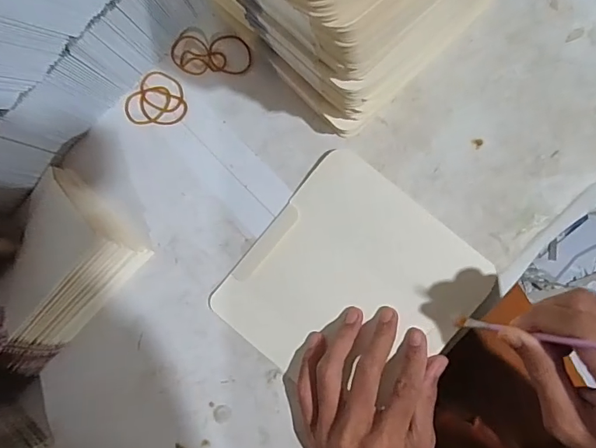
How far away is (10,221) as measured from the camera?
1.217 ft

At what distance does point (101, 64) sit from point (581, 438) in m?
0.407

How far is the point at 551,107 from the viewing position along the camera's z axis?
0.335 metres

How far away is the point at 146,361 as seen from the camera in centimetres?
37.1

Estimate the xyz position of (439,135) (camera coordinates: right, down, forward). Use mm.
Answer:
(112, -70, 351)

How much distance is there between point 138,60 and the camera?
371mm

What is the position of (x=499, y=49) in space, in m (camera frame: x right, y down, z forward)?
(0.160, -0.138, 0.351)

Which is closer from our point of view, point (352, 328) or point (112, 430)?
point (352, 328)

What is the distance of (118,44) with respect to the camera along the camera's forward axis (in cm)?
34.2

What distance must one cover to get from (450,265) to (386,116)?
0.418 ft

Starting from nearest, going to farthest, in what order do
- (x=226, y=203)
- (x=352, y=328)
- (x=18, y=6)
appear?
(x=18, y=6), (x=352, y=328), (x=226, y=203)

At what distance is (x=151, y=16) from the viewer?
0.347 meters

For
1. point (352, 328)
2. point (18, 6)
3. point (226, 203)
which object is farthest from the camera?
point (226, 203)

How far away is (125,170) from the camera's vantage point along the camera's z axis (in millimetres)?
382

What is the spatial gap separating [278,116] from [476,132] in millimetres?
159

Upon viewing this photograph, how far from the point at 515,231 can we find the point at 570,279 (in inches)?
30.78

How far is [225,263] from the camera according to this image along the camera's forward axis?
36.5cm

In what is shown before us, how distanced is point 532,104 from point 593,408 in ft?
0.718

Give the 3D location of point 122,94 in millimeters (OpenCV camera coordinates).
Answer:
(-149, -110, 387)

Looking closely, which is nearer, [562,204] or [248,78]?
[562,204]

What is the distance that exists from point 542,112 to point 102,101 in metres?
0.355

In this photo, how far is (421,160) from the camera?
0.352m
